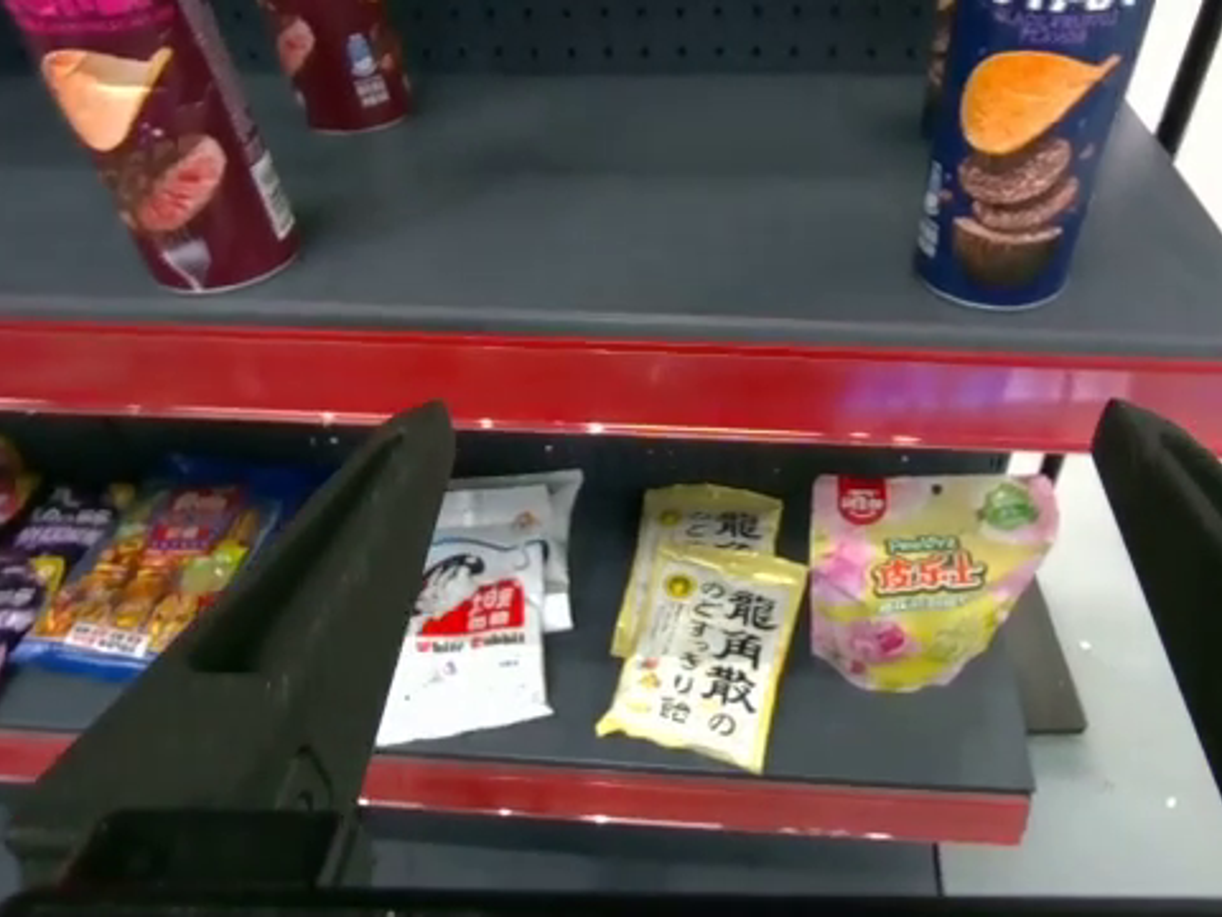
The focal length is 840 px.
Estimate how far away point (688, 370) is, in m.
0.345
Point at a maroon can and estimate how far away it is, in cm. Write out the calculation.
Pixel: (161, 128)
Endpoints: (95, 159), (237, 86)
Apparent size = √((237 − 95)² + (159 − 86)²) = 160 px
True size ≈ 6.1 cm
Distance = focal length × true size ÷ apparent size = 840 × 6.1 ÷ 160 = 32.0 cm
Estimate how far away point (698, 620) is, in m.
0.724
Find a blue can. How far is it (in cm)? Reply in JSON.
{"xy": [1029, 141], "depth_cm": 30.4}
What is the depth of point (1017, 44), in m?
0.285
